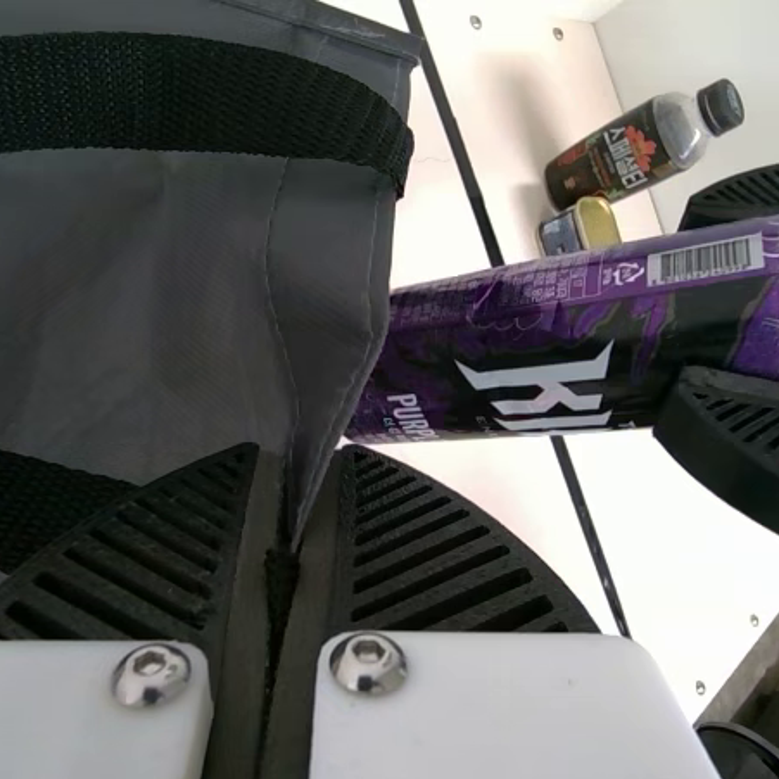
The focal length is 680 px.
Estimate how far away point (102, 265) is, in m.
0.224
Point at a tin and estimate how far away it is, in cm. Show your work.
Location: (582, 227)
Edges: (540, 230), (615, 220)
Apparent size = sqrt((615 - 540)^2 + (230 - 220)^2) = 76 px
True size ≈ 6.4 cm
Depth = focal length * true size / apparent size = 680 * 6.4 / 76 = 57.3 cm
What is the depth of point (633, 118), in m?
0.555
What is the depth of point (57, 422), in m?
0.217
